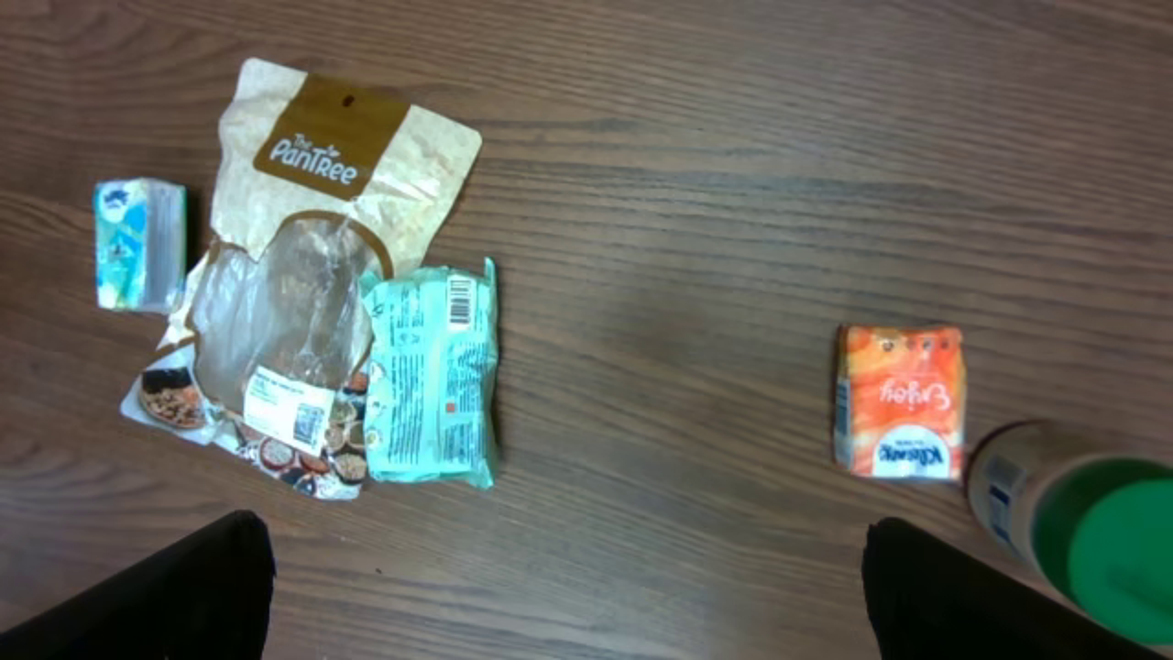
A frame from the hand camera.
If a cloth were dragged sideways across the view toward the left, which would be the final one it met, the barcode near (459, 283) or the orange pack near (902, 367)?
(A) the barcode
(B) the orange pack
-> A
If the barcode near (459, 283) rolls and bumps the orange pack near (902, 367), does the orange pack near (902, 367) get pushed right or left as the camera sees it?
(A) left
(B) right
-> B
